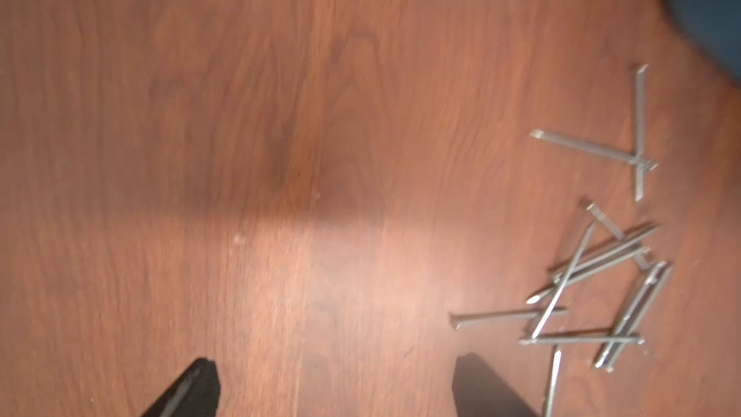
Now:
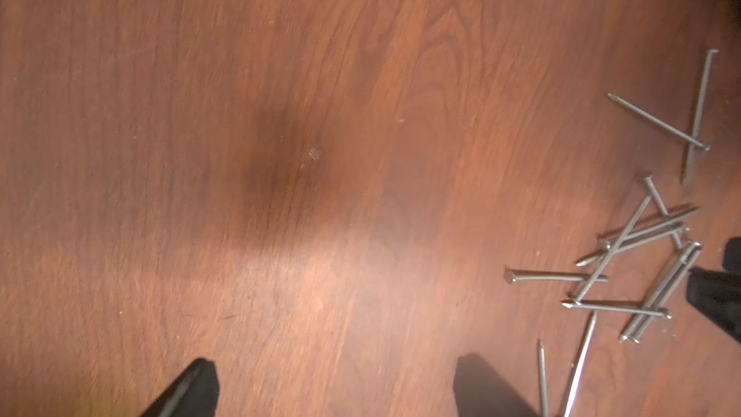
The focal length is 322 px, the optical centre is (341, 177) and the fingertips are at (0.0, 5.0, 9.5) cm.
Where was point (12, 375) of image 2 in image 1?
out of view
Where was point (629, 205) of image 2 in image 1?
[576, 234]
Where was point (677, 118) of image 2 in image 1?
[616, 139]
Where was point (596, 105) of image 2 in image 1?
[520, 144]
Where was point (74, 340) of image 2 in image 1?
out of view
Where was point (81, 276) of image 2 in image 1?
[55, 374]
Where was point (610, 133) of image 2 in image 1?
[541, 168]
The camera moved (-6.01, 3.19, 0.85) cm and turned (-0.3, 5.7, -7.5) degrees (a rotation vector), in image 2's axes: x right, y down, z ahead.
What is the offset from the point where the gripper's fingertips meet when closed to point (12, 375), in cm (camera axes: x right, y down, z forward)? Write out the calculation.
Same point in image 1: out of view, so can't triangulate
Depth ≈ 14.1 cm
Right of the camera ≈ -14.5 cm
Down from the camera ≈ 8.2 cm
From the fingertips = (right, down, depth) - fingertips = (-14.5, 8.2, 14.1) - (0.0, 5.0, 9.5) = (-14.5, 3.2, 4.6) cm
Between the fingers? no
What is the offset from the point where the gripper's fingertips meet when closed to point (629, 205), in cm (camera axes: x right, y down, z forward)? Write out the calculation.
Same point in image 1: (576, 234)
Lens distortion: small
Without the rotation = (576, 234) rotated by (0.3, -5.7, 7.5) degrees = (521, 255)
Disparity in x = 521 - 629 = -108 px
Pixels from centre = 521 - 341 = 180 px
Depth = (focal length · move right - pixels from centre · move ahead) / disparity = (322 · (-6.01) - 180 · 0.85) / (-108) = (-1935.22 - 153) / (-108) = -2088.22 / (-108) = 19.3 cm
Right of the camera = (x - centre x) · depth / focal length = (629 - 341) · 19.3 / 322 = 17.3 cm
Down from the camera = (y - centre y) · depth / focal length = (205 - 177) · 19.3 / 322 = 1.7 cm
From the fingertips = (right, down, depth) - fingertips = (17.3, 1.7, 19.3) - (0.0, 5.0, 9.5) = (17.3, -3.3, 9.8) cm
Between the fingers? no
